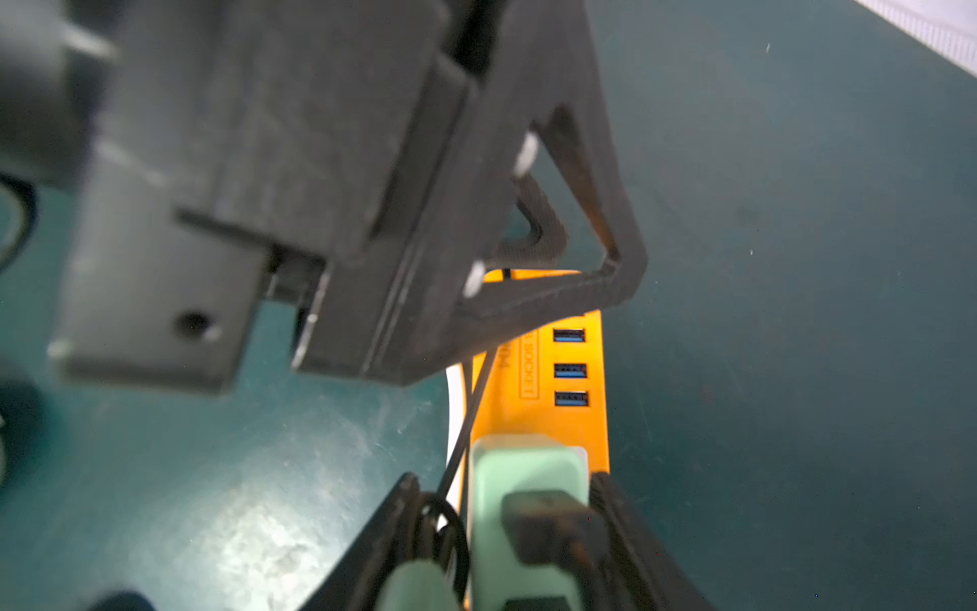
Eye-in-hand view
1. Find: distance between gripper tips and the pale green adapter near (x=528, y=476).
2.5 cm.
